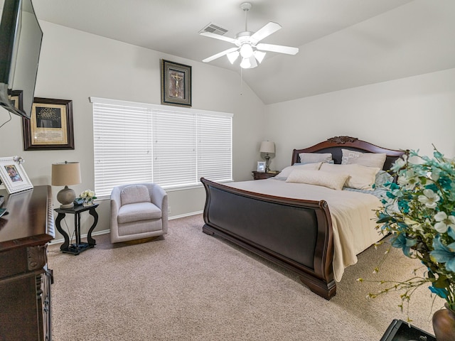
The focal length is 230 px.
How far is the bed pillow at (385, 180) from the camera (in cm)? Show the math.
Edges: (375, 179), (394, 179)
Real size ~ 26.8 cm
Size in pixels = 394 - 375 = 19 px
Distance = focal length * real size / size in pixels = 230 * 26.8 / 19 = 324.4 cm
